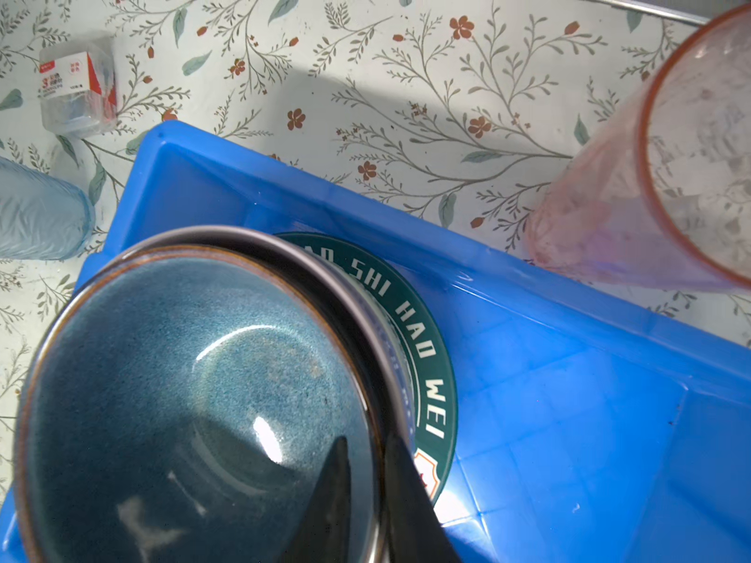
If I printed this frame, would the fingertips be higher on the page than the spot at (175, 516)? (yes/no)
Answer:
yes
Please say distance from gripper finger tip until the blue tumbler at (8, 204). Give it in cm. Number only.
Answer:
29.9
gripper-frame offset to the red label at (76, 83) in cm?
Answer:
24.1 left, 10.2 up, 24.4 forward
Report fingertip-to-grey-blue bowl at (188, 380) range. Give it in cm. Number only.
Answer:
10.9
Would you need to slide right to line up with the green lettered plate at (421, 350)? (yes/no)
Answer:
yes
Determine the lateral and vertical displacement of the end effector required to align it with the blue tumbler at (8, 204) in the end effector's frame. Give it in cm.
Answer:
25.1 left, 2.9 up
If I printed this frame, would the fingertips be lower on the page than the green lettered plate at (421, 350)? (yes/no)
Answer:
yes
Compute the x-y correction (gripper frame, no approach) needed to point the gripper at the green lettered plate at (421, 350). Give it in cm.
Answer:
3.4 right, 3.9 down
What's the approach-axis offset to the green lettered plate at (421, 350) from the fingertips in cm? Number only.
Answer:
9.2
